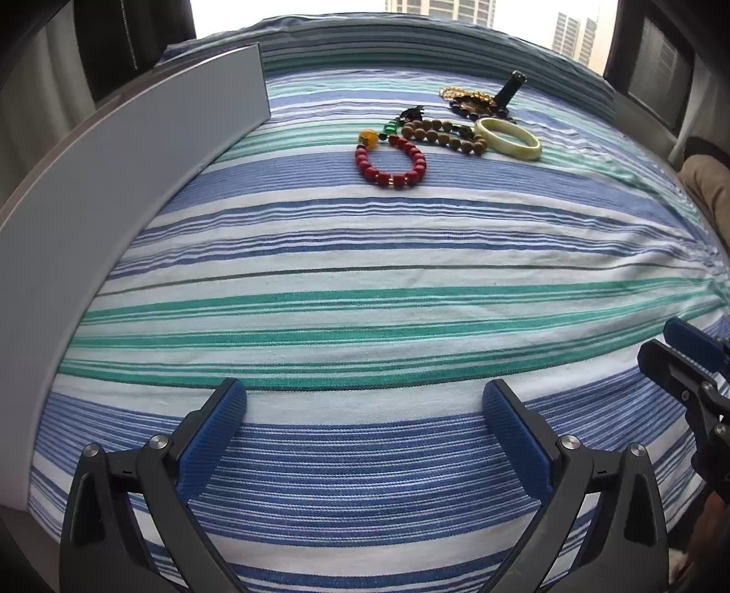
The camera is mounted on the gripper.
Q1. Where along the depth axis is pixel (252, 344), counting from the camera?
A1. Around 4.7 inches

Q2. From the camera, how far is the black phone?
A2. This image doesn't seem to have a black phone in it.

Q3. What's the straight distance from pixel (519, 286) over to the small black upright stand at (510, 91)?
A3. Around 12.1 inches

Q4. Estimate the camera's range to pixel (244, 420).
A4. Around 4.0 inches

